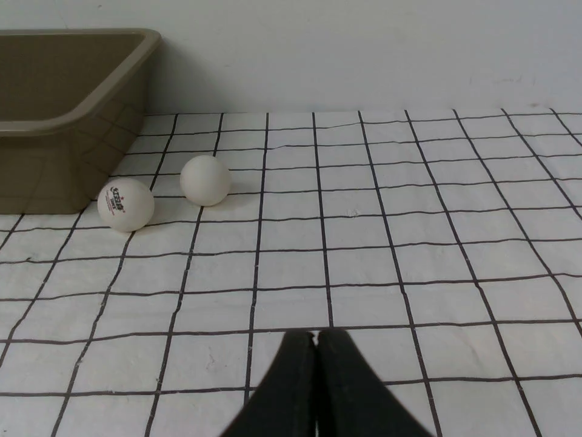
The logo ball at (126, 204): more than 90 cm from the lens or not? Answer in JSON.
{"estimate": false}
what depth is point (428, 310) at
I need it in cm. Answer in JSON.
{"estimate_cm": 33.3}
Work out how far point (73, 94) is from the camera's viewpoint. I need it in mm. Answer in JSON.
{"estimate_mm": 573}
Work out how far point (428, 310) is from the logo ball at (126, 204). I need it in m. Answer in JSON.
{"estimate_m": 0.223}
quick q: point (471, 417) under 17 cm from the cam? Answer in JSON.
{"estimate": false}
